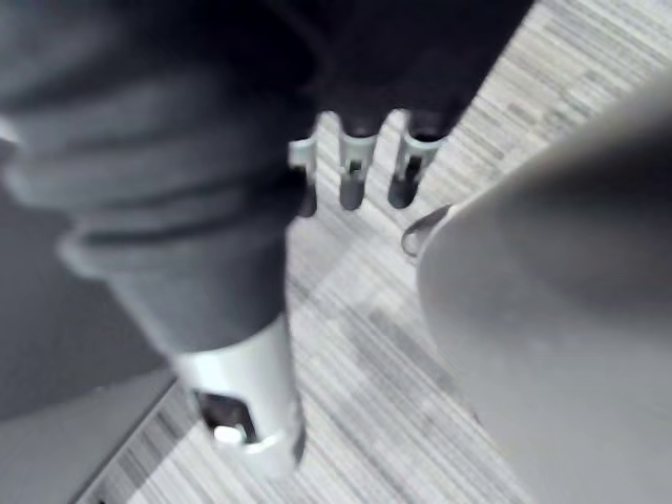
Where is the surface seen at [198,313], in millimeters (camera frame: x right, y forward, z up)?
(-24, 58, -9)

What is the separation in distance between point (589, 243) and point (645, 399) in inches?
2.09

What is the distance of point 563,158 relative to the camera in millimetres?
121

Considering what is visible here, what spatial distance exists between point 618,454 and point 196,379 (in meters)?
0.150

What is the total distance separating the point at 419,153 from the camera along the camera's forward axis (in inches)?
6.24

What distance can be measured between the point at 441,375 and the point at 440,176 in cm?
36.8

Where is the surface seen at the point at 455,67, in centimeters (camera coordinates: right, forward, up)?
(3.4, 8.5, 5.2)

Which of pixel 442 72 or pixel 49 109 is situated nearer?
pixel 49 109

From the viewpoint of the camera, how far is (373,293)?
0.618 meters

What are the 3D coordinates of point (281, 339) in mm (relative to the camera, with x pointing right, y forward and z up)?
(-11, 73, -18)

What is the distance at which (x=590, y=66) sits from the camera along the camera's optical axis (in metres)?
0.534

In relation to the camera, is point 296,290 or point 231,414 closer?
point 231,414

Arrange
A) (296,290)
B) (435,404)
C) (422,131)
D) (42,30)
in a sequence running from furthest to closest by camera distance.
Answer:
(296,290)
(435,404)
(422,131)
(42,30)

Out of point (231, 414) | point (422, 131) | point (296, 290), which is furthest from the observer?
point (296, 290)

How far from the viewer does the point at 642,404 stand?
10.0 centimetres

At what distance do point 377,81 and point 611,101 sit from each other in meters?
0.683

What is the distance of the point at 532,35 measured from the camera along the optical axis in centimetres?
56.0

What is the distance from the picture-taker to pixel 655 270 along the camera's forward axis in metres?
0.096

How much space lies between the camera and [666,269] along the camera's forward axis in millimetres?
94

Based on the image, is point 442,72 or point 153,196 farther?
point 442,72

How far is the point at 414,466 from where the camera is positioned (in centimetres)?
57.9

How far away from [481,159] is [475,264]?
51.8cm
